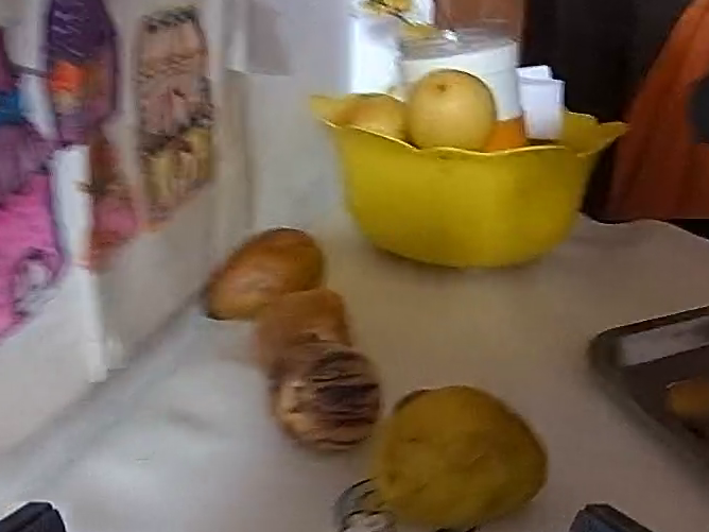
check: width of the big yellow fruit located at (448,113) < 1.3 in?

no

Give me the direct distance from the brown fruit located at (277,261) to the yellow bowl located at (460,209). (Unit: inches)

4.9 in

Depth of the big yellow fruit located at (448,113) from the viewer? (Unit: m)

0.435 m

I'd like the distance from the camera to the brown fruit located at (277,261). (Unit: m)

0.435 m

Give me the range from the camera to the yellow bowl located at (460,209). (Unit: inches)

18.8 in

